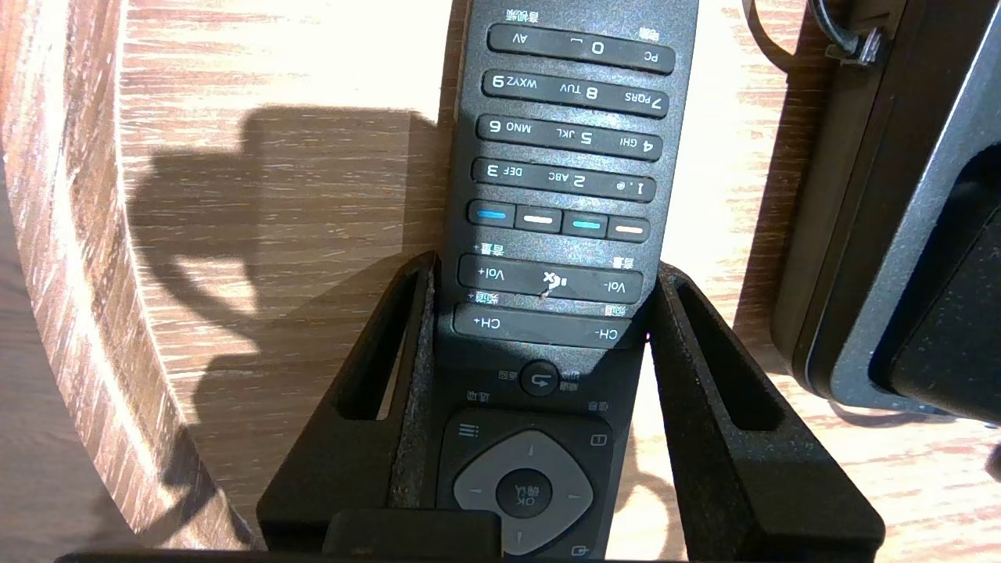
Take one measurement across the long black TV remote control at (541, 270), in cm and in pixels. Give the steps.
Actual size ≈ 4.1 cm
Endpoints: (442, 259), (654, 283)
Size in pixels = √((654 - 442)² + (283 - 259)²) = 213 px
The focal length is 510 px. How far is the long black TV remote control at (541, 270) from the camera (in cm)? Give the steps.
Distance from the camera = focal length · actual size / size in pixels = 510 · 4.1 / 213 = 9.8 cm
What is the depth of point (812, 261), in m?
0.141
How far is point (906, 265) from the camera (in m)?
0.121
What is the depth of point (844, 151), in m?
0.132
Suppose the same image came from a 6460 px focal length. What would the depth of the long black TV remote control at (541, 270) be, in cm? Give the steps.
Distance from the camera = focal length · actual size / size in pixels = 6460 · 4.1 / 213 = 124.3 cm
